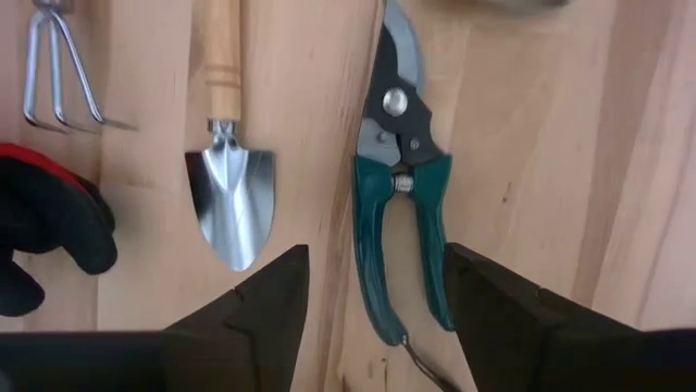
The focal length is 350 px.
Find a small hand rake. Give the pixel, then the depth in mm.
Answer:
(56,70), 166 mm

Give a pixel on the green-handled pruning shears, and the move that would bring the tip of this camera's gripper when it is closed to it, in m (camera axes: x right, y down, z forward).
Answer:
(432, 201), offset (0.033, -0.017, 0.065)

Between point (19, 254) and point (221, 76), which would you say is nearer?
point (221, 76)

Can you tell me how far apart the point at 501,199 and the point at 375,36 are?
0.106m

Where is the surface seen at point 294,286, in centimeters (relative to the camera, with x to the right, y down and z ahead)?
(-1.2, 2.1, 8.2)

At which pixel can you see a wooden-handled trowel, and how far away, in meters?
[231, 163], 0.180 meters

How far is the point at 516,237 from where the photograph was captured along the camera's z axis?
189 mm

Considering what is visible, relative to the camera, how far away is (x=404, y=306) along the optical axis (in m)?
0.197

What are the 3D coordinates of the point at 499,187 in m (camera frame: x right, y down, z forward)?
(0.081, -0.005, 0.185)

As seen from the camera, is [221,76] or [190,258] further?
[190,258]

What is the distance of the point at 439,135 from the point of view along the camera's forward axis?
0.596 ft

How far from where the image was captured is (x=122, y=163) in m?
0.191

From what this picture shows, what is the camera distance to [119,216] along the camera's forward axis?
196 millimetres

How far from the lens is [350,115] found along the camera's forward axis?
0.596ft

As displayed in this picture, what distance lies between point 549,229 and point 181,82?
210 millimetres

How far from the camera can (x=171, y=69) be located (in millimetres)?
181

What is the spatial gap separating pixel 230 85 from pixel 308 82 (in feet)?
0.126

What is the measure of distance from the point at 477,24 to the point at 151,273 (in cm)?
22.0

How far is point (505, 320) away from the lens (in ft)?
0.239
